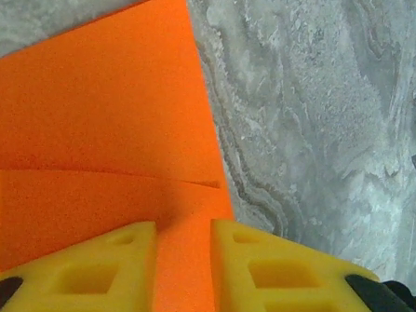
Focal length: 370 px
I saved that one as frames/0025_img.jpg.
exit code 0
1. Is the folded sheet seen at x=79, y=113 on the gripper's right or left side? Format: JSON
{"estimate": "left"}
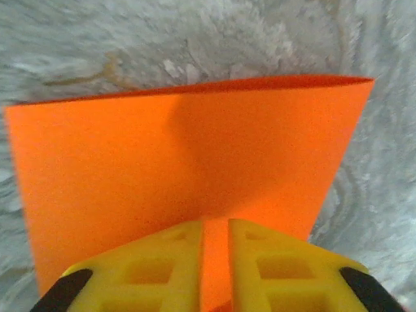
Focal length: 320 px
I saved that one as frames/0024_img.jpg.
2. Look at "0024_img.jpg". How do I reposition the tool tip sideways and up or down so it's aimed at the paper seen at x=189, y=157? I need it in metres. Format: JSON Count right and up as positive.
{"right_m": -0.006, "up_m": 0.027}
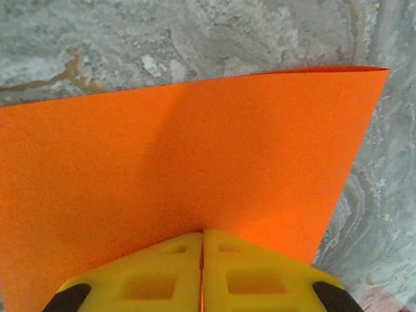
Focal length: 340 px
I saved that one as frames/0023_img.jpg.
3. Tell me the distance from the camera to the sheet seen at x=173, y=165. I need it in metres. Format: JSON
{"estimate_m": 0.073}
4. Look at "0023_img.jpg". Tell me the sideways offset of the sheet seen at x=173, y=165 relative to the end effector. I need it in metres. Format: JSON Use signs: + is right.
{"right_m": -0.006}
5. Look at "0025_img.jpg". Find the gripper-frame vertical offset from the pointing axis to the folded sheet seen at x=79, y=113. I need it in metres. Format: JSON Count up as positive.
{"up_m": 0.037}
